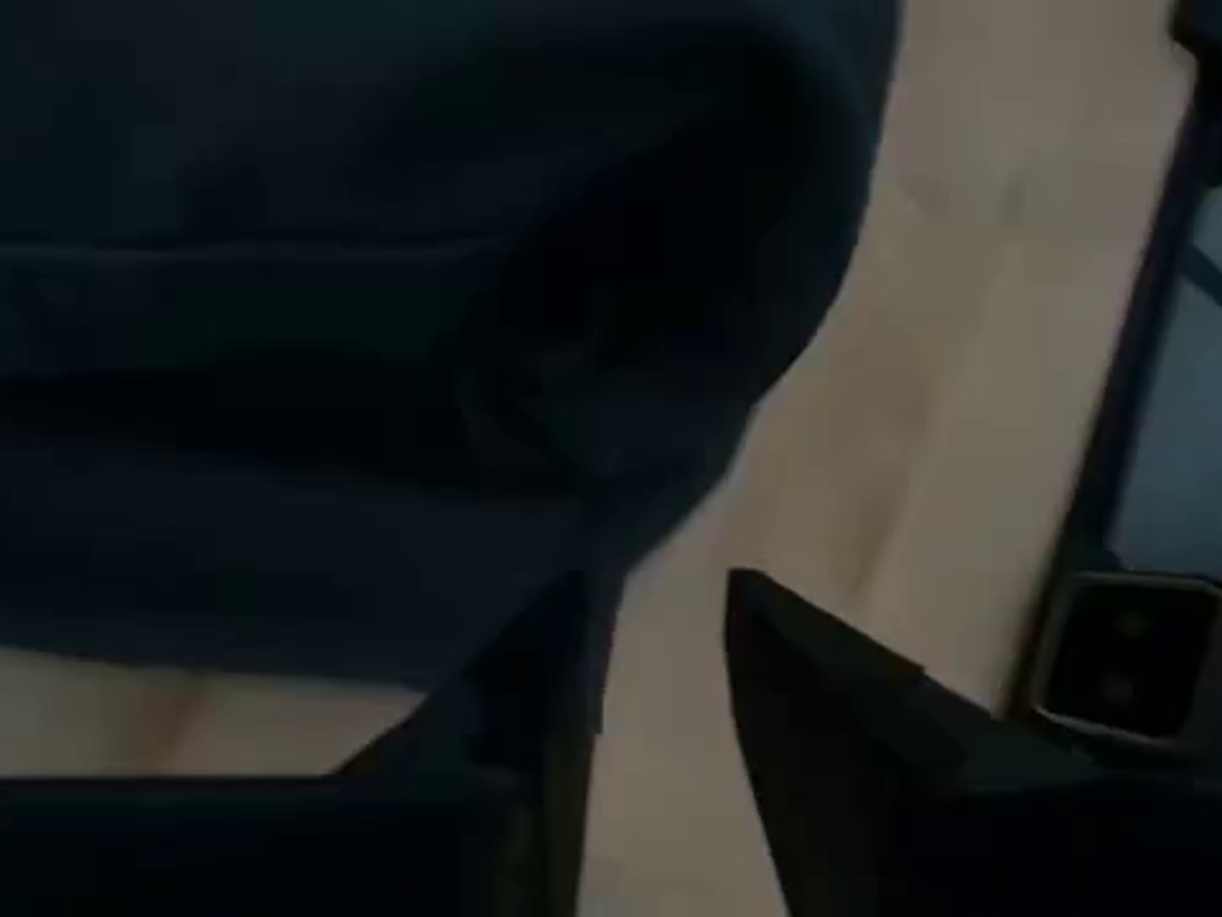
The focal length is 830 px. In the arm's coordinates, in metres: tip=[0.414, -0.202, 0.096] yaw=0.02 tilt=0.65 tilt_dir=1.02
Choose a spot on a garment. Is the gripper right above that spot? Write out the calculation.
Garment: pixel (296, 301)
Going straight down, the gripper lands at: (486, 615)
Gap right in the image ≈ -0.047 m
Gap up in the image ≈ 0.059 m
Image right, in the arm's axes = (cos(yaw), sin(yaw)) = (cos(0.02), sin(0.02)) = (1.000, 0.020)
Image up, in the arm's axes = (-sin(yaw), cos(yaw)) = (-0.020, 1.000)
Move = gap right × image right + gap up × image up = -0.047 × (1.000, 0.020) + 0.059 × (-0.020, 1.000) = (-0.048, 0.058) m
New position = tip + move = (0.414, -0.202) + (-0.048, 0.058) = (0.366, -0.144) m
Distance to move = √((-0.048)² + 0.058²) = 0.075 m
Lined up (within 0.02 m)? 0.075 ≥ 0.02, so no
